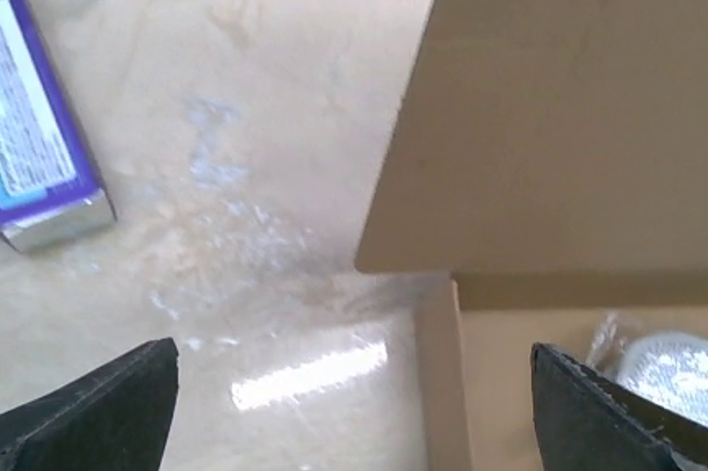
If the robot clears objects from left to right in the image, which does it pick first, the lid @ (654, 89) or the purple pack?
The purple pack.
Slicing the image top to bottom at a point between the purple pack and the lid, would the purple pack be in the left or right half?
Left.
